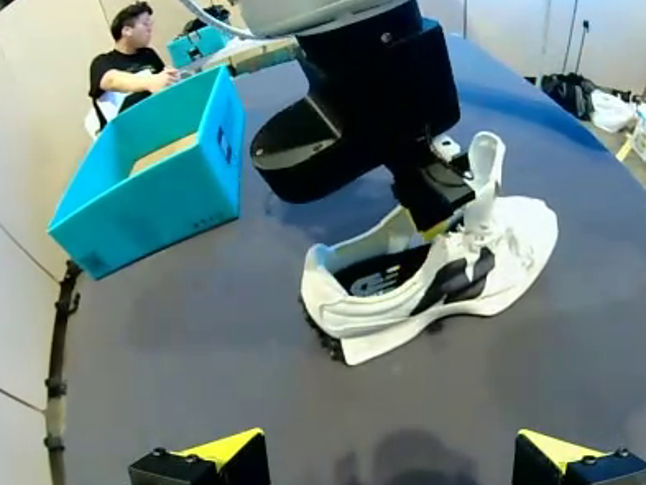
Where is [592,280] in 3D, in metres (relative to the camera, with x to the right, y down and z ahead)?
(0.311, 0.032, 0.316)

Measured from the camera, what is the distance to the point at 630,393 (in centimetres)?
22.2

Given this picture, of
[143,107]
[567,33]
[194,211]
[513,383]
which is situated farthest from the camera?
[567,33]

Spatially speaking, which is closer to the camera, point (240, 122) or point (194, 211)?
point (194, 211)

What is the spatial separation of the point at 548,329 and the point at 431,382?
13.8 cm

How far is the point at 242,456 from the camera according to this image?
0.087m

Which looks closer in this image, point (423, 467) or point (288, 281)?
point (423, 467)

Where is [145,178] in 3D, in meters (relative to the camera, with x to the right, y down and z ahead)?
(-0.241, -0.094, 0.422)

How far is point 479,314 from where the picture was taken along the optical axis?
32.7 centimetres

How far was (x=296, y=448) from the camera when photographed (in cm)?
28.6

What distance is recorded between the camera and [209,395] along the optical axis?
343 mm

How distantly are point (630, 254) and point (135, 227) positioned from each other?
696 mm

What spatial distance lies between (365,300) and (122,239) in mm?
412

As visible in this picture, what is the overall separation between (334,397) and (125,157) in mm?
743

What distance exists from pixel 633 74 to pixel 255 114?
9.522ft

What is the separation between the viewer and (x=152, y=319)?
1.424 ft

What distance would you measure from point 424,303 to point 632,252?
0.314m

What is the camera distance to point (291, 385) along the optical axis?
0.329 metres

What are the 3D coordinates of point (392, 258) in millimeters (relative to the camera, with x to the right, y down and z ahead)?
(68, 16, 340)

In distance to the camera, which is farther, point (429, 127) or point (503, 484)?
point (503, 484)

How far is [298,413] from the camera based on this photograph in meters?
0.308

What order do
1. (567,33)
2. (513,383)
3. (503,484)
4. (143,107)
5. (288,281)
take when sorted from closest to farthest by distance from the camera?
1. (503,484)
2. (513,383)
3. (288,281)
4. (143,107)
5. (567,33)

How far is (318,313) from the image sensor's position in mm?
290
